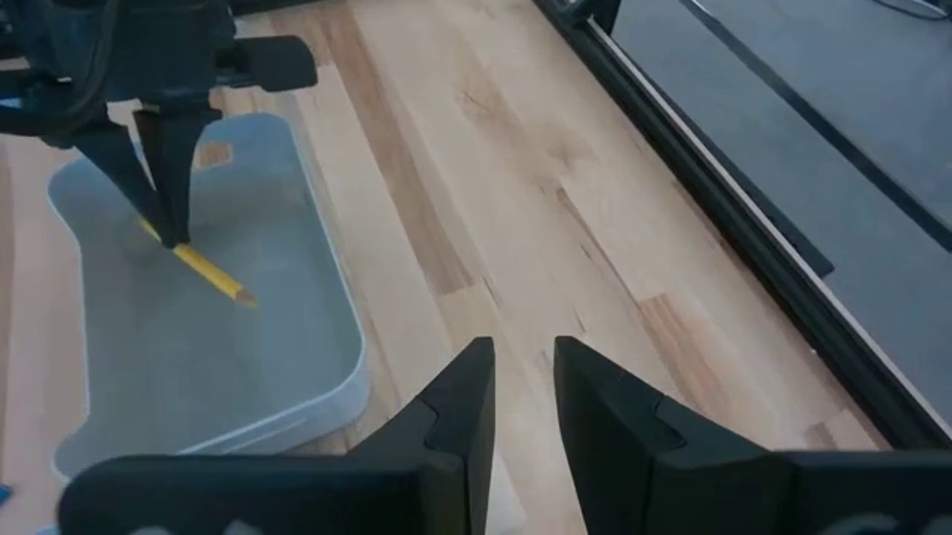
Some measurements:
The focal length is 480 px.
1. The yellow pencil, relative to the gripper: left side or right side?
left
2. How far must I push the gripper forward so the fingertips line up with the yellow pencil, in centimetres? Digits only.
17.8
